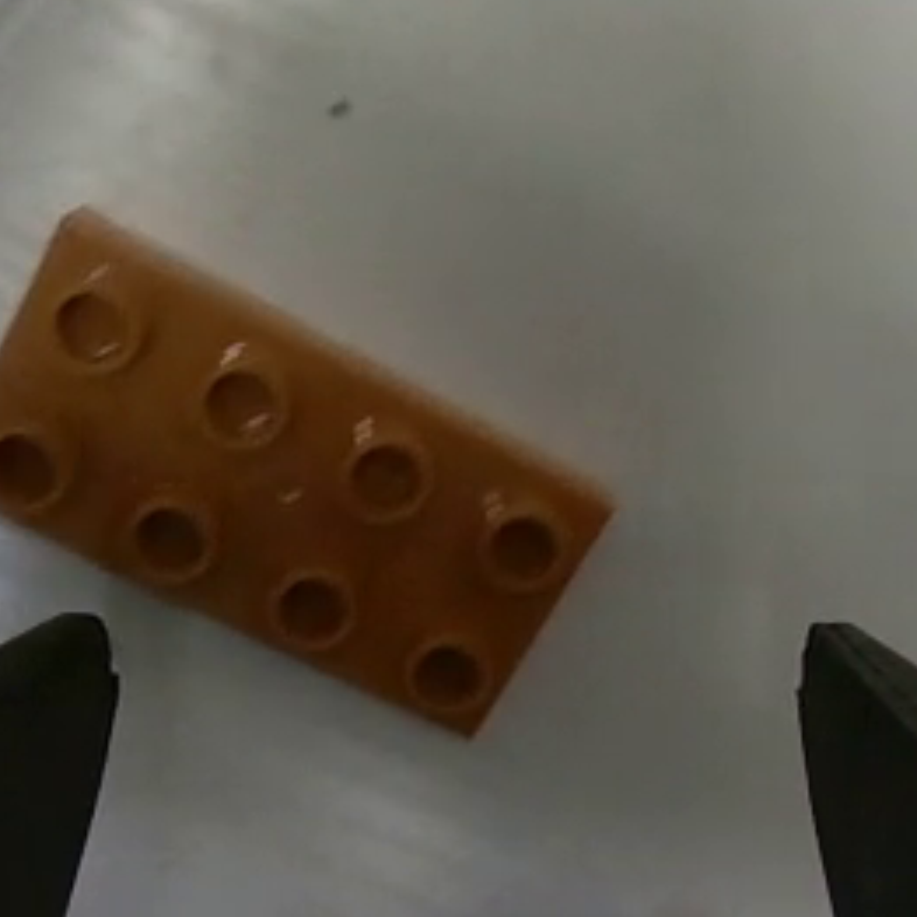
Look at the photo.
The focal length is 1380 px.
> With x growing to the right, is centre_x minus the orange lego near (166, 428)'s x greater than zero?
yes
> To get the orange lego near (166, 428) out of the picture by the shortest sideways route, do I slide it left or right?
left
